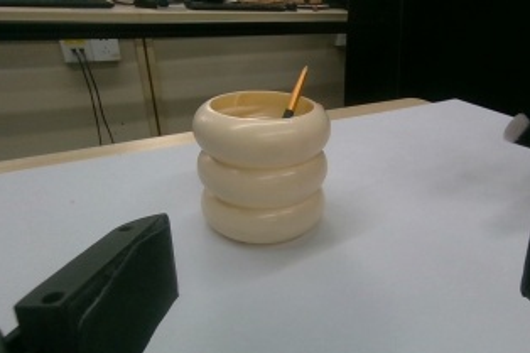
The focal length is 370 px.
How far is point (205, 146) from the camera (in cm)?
25.2
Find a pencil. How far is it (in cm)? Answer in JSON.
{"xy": [294, 97], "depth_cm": 29.3}
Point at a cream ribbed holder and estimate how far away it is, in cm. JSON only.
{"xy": [262, 164], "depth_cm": 24.9}
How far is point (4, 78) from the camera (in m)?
1.127
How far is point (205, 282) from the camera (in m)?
0.247
